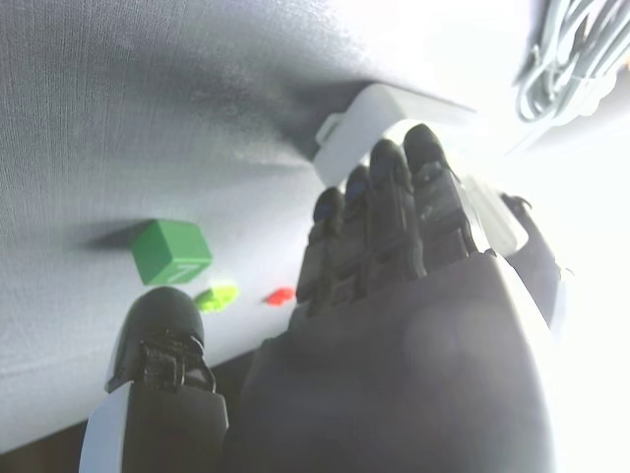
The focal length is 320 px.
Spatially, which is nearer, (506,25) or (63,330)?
(506,25)

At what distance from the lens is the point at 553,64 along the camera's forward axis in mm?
218

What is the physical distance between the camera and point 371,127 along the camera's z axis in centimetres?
17.0

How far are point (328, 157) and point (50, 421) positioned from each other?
0.555 meters

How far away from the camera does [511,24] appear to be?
0.627 feet

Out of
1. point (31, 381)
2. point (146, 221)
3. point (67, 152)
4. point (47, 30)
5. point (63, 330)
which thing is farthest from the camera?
point (31, 381)

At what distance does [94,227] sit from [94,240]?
0.042ft

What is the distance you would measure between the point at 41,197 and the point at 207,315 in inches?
10.40

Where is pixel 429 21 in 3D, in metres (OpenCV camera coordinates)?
(0.048, -0.112, 0.159)

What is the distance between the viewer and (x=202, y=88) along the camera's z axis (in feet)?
0.423

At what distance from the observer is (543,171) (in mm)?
488

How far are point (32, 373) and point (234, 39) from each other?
34.1 cm

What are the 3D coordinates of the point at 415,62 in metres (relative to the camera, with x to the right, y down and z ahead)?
(0.047, -0.103, 0.180)

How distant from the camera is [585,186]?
47.3cm

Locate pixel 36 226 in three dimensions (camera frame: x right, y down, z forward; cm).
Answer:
(-13.7, -0.9, 14.5)

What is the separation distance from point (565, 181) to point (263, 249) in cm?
46.8

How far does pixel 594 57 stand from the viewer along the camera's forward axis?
0.206 m

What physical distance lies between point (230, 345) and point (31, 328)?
0.403 meters

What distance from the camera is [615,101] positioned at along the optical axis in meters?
0.396

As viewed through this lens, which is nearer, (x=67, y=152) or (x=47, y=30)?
(x=47, y=30)

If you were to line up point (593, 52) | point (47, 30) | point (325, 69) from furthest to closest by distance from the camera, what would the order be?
point (593, 52)
point (325, 69)
point (47, 30)

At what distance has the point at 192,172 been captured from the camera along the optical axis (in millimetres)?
166

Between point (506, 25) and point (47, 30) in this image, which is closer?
point (47, 30)
